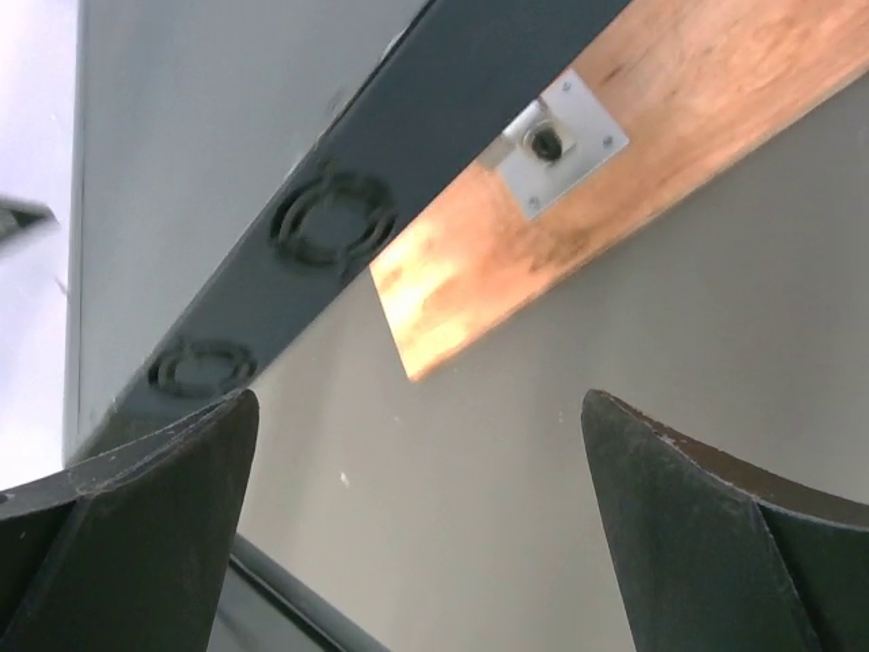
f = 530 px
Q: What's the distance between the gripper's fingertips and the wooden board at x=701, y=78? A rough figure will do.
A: 38 cm
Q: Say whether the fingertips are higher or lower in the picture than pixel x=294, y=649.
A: higher
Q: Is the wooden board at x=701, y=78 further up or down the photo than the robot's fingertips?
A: up
